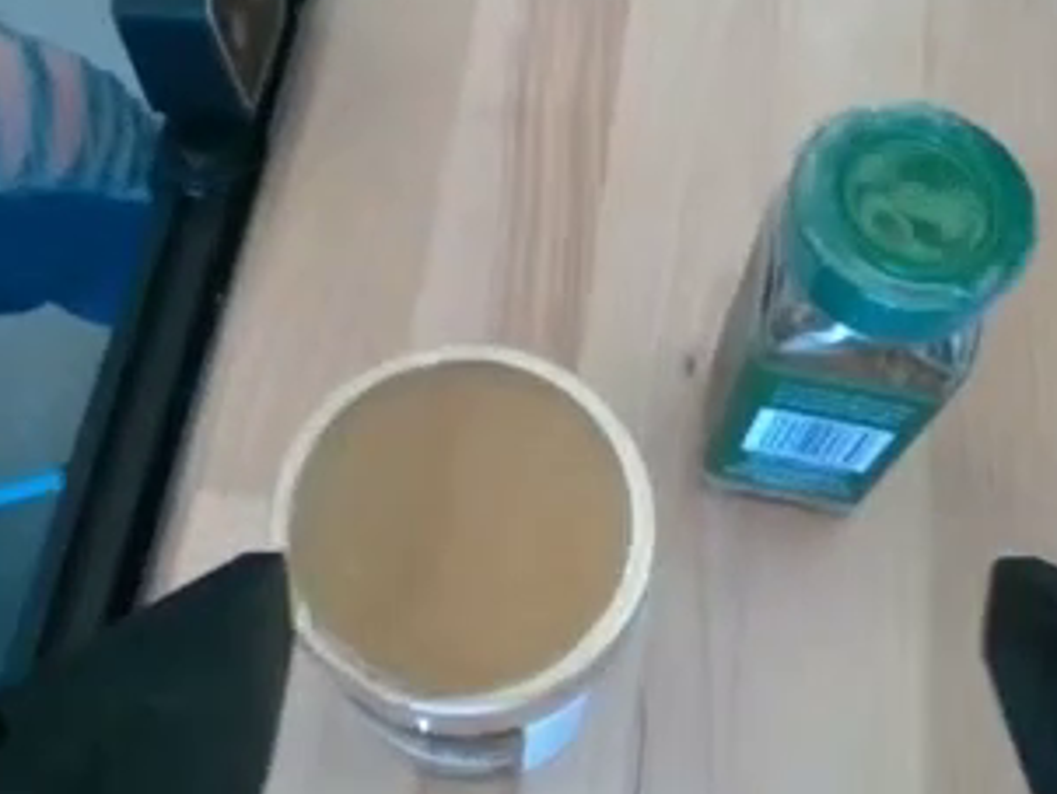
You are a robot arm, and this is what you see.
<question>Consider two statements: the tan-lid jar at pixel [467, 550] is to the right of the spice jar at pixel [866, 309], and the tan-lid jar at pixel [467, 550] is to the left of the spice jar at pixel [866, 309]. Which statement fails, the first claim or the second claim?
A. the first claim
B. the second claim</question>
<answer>A. the first claim</answer>
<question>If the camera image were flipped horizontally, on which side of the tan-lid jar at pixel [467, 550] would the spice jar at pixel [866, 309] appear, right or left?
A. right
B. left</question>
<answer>B. left</answer>
